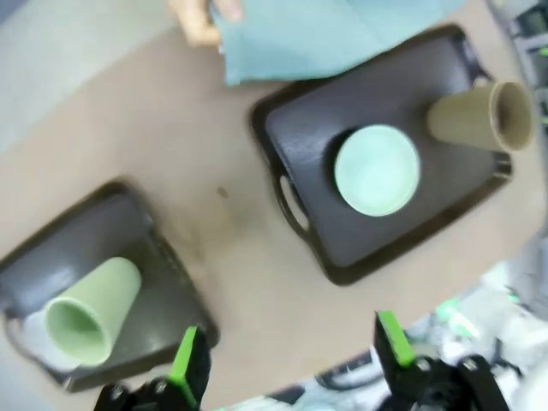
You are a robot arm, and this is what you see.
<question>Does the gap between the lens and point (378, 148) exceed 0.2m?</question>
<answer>yes</answer>
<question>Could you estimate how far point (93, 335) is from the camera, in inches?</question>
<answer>11.8in</answer>
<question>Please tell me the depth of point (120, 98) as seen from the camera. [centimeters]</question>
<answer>36.7cm</answer>
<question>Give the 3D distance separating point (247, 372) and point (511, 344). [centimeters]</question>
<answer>53.8cm</answer>
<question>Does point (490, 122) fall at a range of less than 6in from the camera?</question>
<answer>no</answer>
